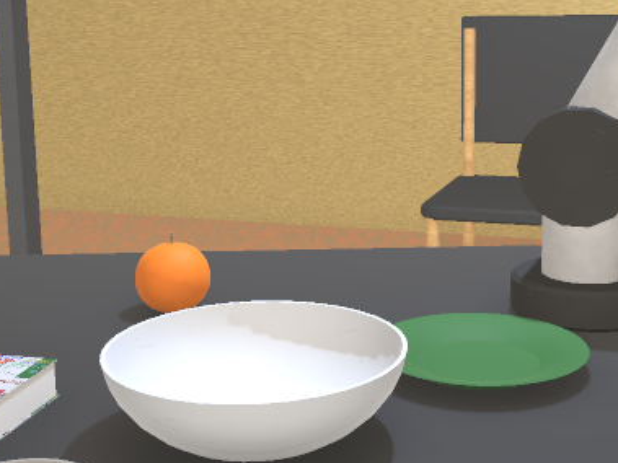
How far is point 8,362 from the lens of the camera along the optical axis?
71.5cm

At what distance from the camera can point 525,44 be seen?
234.0 cm

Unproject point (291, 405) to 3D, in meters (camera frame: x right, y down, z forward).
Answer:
(-0.010, 0.094, 0.553)

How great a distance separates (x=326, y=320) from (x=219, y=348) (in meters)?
0.079

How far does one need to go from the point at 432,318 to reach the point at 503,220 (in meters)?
1.259

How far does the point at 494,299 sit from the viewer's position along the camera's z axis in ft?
3.044

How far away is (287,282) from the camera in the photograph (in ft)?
3.274

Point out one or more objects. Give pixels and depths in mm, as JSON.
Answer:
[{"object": "plate", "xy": [489, 351], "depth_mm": 779}, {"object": "bowl", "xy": [255, 370], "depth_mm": 718}]

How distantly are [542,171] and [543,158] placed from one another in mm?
11

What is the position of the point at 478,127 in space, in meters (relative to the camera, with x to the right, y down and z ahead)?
(0.415, -0.253, 2.423)

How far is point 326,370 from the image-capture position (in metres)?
0.705

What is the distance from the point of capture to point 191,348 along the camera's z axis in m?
0.715

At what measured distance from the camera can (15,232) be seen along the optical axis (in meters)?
2.561

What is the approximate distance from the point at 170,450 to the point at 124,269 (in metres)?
0.452

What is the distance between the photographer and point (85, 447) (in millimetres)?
640
